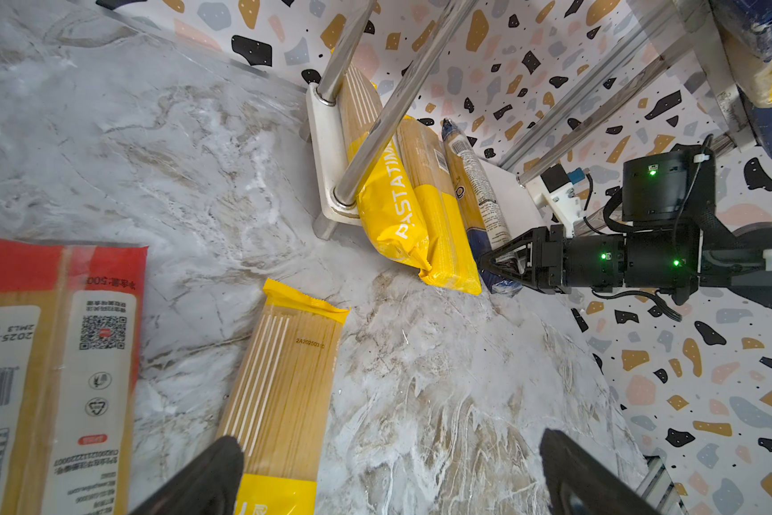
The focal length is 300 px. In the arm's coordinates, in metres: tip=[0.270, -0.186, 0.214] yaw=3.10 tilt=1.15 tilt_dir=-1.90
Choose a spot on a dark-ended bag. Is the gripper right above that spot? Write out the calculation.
Dark-ended bag: pixel (474, 186)
Spot straight below the gripper: (257, 483)
Offset right in the image ≈ 0.202 m
Offset up in the image ≈ 0.346 m
Image right, in the arm's axes = (cos(yaw), sin(yaw)) = (cos(3.10), sin(3.10)) = (-0.999, 0.042)
Image up, in the arm's axes = (-sin(yaw), cos(yaw)) = (-0.042, -0.999)
Move = offset right × image right + offset up × image up = 0.202 × (-0.999, 0.042) + 0.346 × (-0.042, -0.999) = (-0.216, -0.337) m
New position = tip + move = (0.270, -0.186) + (-0.216, -0.337) = (0.054, -0.523) m
Distance to move = √((-0.216)² + (-0.337)²) = 0.400 m
Lined up (within 0.02 m)? 0.400 ≥ 0.02, so no
